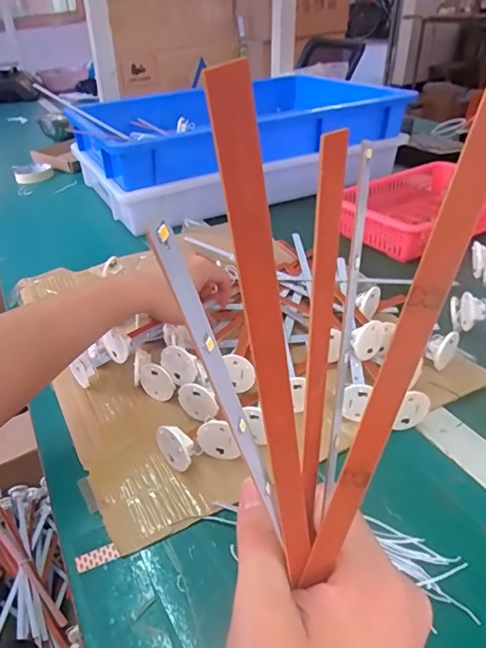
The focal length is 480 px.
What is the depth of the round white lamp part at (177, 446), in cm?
39.5
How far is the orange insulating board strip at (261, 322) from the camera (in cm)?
13.7
